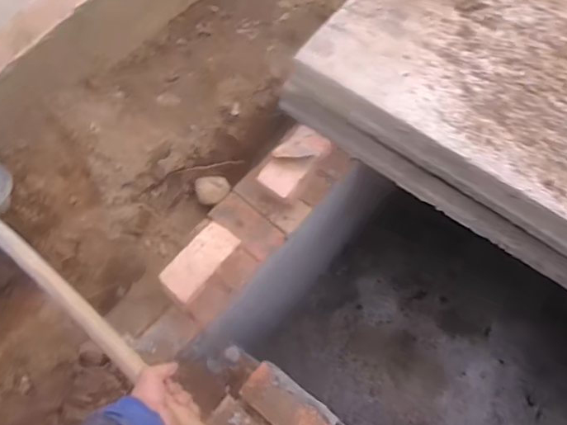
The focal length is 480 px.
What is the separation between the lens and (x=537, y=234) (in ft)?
4.56

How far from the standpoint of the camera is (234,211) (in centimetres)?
152.5

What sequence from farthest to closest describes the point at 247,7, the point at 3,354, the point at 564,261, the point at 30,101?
the point at 247,7, the point at 564,261, the point at 30,101, the point at 3,354

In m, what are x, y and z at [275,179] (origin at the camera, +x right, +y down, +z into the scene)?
(-0.033, -0.104, 1.499)

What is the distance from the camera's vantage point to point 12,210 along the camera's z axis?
1.21 m

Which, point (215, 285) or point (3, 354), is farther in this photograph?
point (215, 285)

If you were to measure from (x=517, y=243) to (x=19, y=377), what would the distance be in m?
1.35

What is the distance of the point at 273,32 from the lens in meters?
1.66

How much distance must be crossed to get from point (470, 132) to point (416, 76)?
0.21m

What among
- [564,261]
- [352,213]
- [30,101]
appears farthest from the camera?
[352,213]

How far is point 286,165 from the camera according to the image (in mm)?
1498

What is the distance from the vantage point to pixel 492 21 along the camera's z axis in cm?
146.1

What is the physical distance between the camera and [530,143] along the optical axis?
1.31 m

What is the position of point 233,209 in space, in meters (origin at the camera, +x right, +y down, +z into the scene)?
(-0.165, -0.012, 1.527)

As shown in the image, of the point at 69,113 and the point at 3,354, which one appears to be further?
the point at 69,113

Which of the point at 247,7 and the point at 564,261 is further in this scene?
the point at 247,7

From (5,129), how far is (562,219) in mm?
1462

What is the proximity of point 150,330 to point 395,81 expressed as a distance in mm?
964

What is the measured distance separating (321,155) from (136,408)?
1093 millimetres

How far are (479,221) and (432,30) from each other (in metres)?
0.57

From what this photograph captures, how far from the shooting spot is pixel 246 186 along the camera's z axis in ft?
4.98

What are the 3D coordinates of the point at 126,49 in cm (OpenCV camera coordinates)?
(-51.4, -53.5, 148.7)

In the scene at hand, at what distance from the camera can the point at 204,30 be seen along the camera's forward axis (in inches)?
64.70
